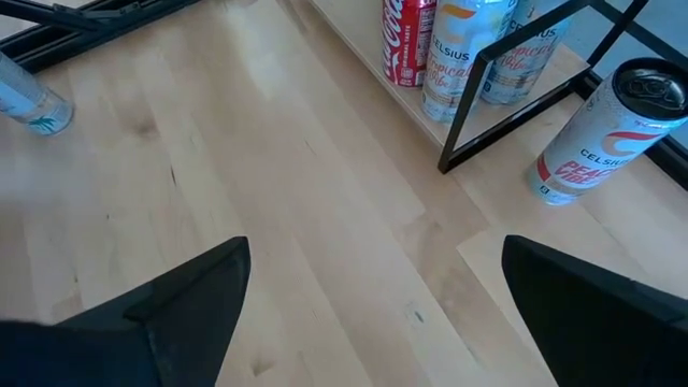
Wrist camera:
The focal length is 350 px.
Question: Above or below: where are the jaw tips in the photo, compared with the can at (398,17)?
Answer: The jaw tips appear below the can at (398,17) in the photo.

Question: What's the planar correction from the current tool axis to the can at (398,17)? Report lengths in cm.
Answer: Move 3.8 cm right and 9.3 cm up.

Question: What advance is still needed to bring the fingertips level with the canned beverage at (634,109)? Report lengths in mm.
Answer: Around 147 mm to go.

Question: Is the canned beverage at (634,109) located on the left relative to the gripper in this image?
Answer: No.

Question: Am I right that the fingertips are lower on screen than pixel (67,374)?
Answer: No.

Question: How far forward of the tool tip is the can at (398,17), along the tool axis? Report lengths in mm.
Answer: I'd say 252 mm.

